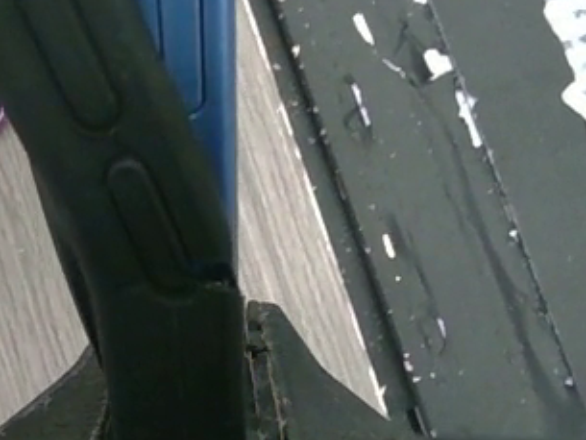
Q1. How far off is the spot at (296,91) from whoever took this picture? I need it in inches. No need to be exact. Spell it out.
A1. fourteen inches

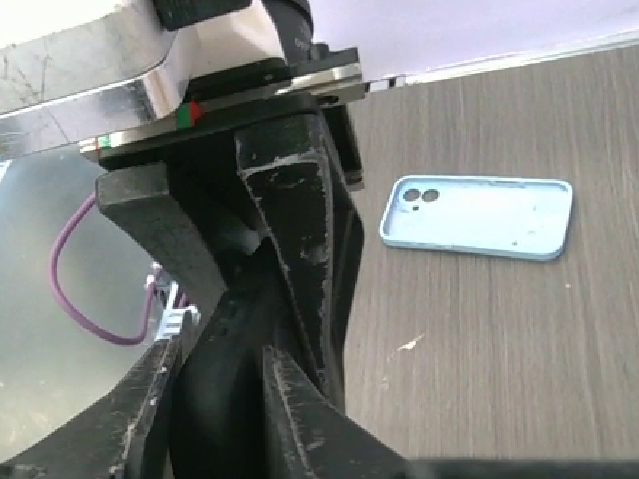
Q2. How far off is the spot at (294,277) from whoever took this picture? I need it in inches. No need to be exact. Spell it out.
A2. eight inches

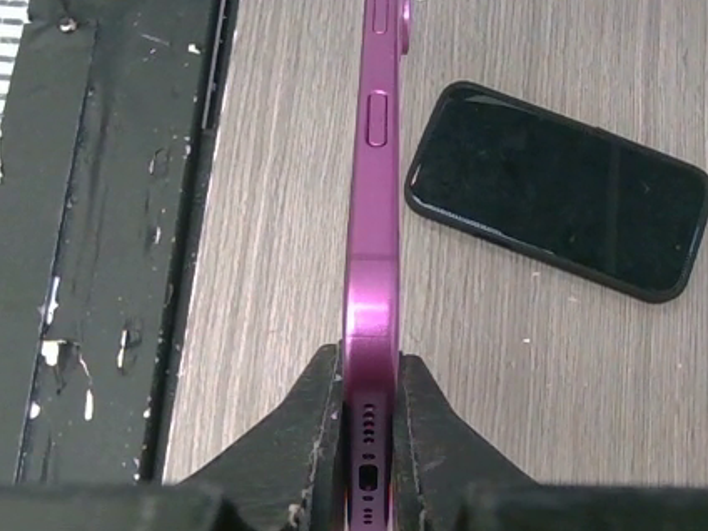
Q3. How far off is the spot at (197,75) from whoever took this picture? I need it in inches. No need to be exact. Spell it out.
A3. sixteen inches

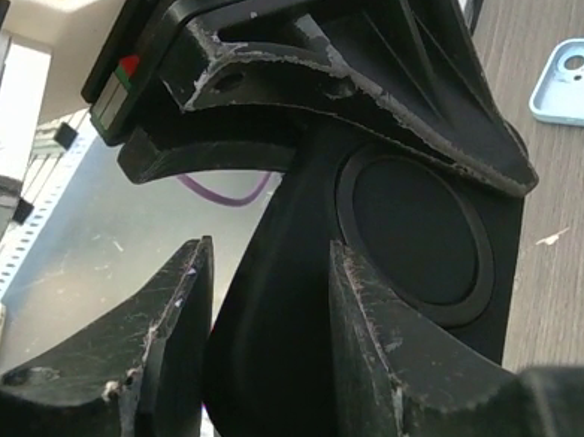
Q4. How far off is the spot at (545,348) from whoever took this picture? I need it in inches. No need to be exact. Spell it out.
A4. sixteen inches

